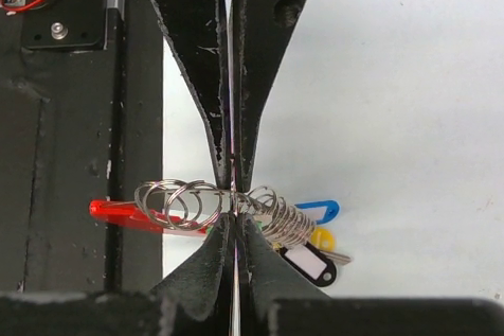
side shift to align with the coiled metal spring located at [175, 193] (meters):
left: 0.024
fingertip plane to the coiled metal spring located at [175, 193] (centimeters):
1.5
